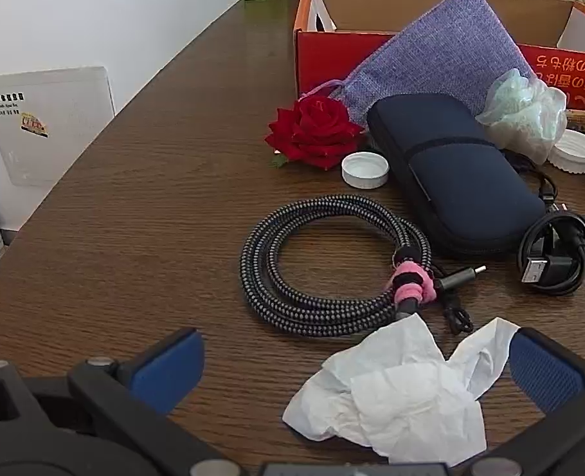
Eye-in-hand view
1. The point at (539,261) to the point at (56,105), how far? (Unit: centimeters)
112.4
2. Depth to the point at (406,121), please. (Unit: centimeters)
29.0
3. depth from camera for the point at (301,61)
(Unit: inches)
13.1
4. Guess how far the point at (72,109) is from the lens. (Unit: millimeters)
1031
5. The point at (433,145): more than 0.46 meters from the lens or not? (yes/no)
No
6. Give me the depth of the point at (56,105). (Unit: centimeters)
103.2
